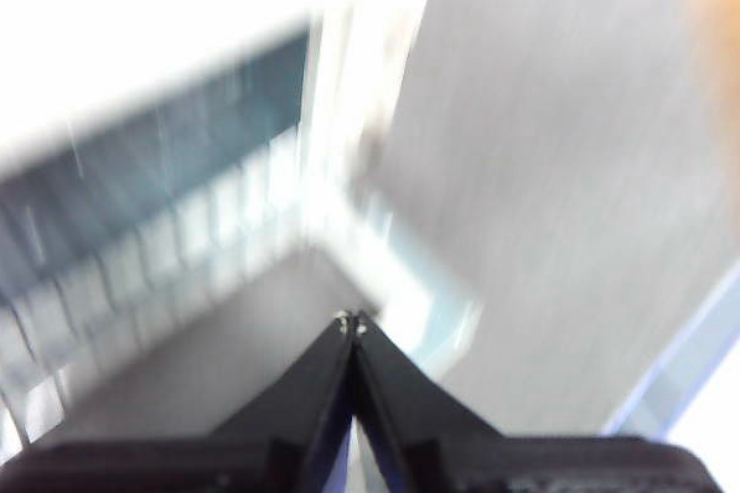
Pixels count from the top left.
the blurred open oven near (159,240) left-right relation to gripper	Left
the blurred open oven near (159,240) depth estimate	0.344m
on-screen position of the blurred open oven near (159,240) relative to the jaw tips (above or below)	Above
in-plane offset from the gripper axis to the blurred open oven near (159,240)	Left 0.120m, then down 0.064m
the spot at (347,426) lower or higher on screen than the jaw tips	Lower
